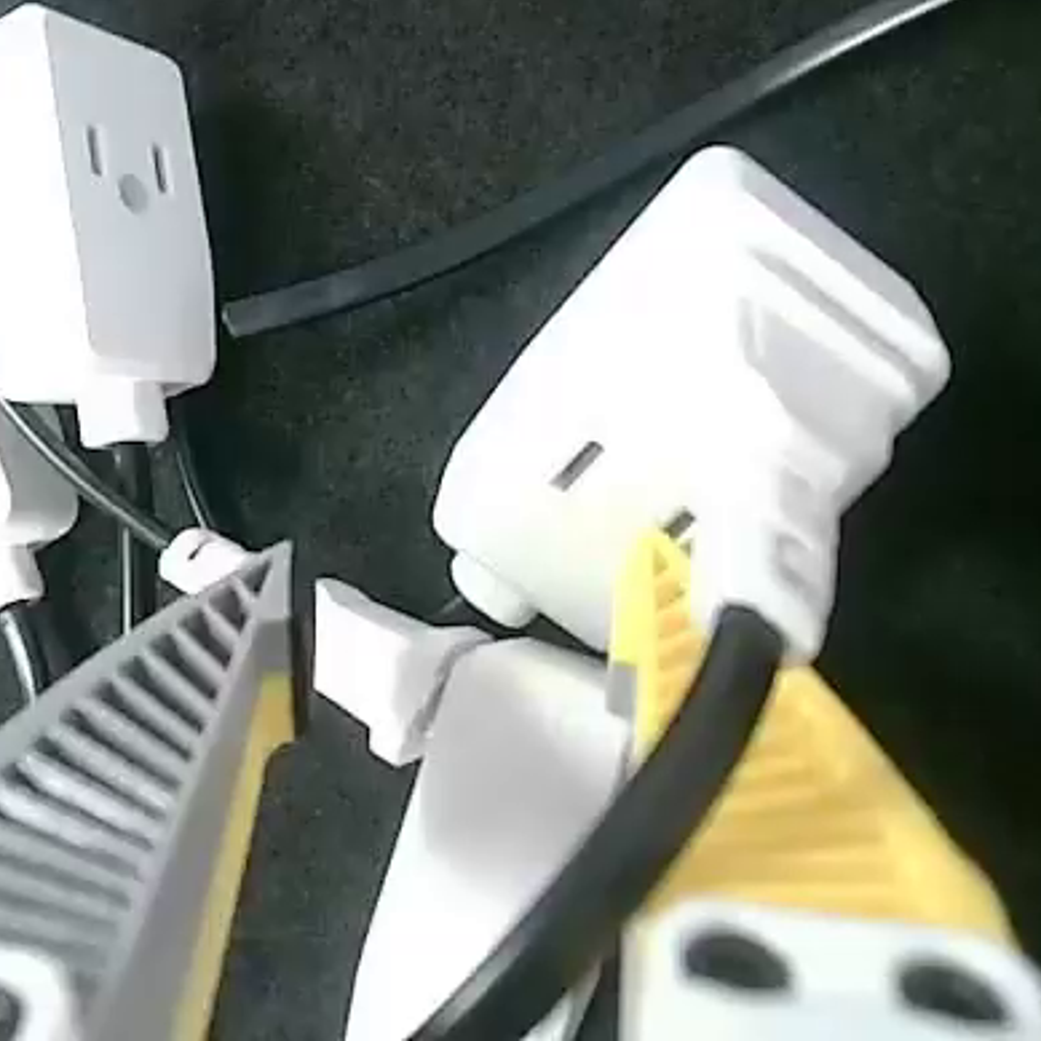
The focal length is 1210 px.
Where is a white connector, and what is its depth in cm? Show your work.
Position in the image: (54, 145)
Edges: (29, 6), (99, 445)
Apparent size = √((99 - 29)² + (445 - 6)²) = 445 px
Real size ≈ 5.6 cm
Depth = focal length × real size / apparent size = 1210 × 5.6 / 445 = 15.2 cm
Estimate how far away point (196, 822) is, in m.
0.090
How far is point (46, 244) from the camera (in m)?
0.147
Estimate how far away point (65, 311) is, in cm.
14.5
